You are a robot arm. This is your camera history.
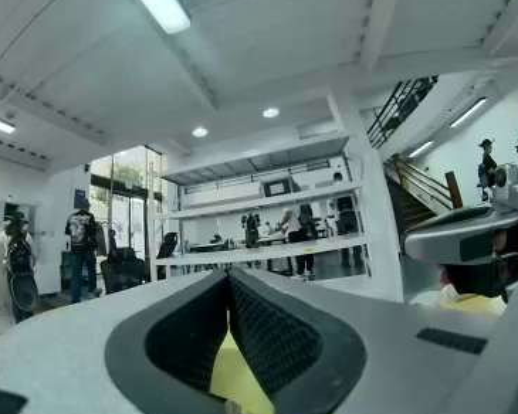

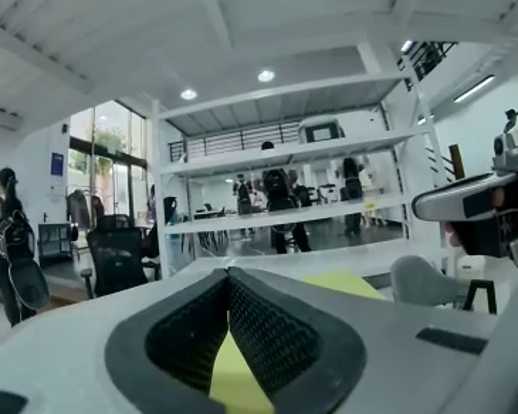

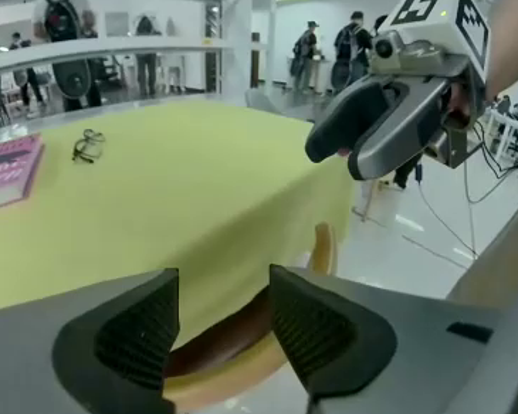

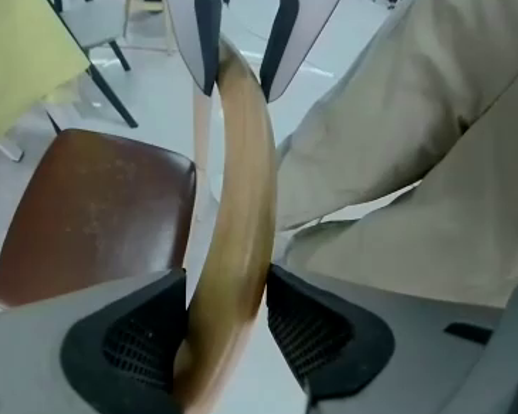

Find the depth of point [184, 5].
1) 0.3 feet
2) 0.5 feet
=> 1
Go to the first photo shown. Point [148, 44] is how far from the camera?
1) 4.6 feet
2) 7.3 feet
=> 1
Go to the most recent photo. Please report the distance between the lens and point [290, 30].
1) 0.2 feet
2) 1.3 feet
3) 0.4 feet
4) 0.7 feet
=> 3
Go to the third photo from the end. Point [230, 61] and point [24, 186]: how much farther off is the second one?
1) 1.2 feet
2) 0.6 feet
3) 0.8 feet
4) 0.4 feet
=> 1
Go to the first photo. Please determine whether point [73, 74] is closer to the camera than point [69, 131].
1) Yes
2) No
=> 1
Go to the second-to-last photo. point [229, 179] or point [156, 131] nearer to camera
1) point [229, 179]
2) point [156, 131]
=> 1
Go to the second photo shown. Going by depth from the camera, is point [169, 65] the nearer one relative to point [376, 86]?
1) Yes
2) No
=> 2
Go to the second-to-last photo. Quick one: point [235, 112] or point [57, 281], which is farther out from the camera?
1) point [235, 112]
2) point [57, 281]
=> 1
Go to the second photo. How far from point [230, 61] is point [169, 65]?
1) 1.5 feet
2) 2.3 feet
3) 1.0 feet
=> 2
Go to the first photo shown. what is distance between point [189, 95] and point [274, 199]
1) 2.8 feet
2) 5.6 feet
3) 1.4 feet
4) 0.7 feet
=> 2
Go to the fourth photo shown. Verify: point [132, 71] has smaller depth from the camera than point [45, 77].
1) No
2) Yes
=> 1
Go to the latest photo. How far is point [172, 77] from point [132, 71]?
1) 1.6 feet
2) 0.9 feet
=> 2
